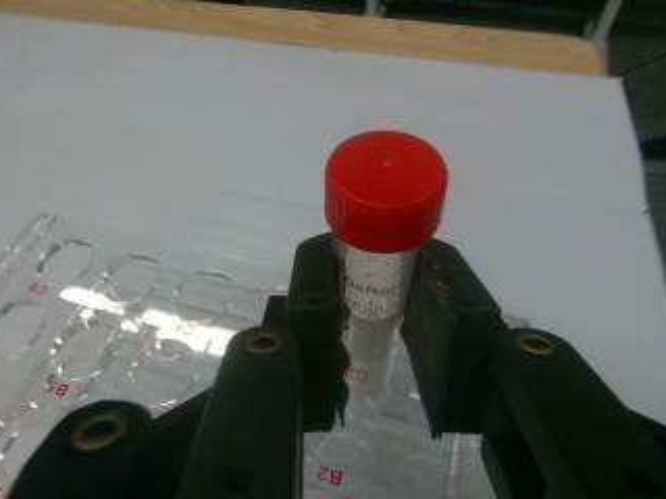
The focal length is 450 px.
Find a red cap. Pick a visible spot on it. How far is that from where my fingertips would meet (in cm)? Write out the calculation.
Where the fingertips would meet: at (363, 275), depth ≈ 11.2 cm
Red cap: at (386, 169), depth ≈ 6.6 cm
Ahead = object depth - fingertip depth = 6.6 - 11.2 = -4.6 cm
Right of the fingertips ≈ 0.0 cm
Down from the fingertips ≈ -1.8 cm
Distance = sqrt(ahead^2 + right^2 + down^2) = sqrt((-4.6)^2 + 0.0^2 + (-1.8)^2) = 4.9 cm
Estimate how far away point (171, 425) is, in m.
0.064
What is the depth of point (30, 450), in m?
0.172
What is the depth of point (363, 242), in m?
0.068
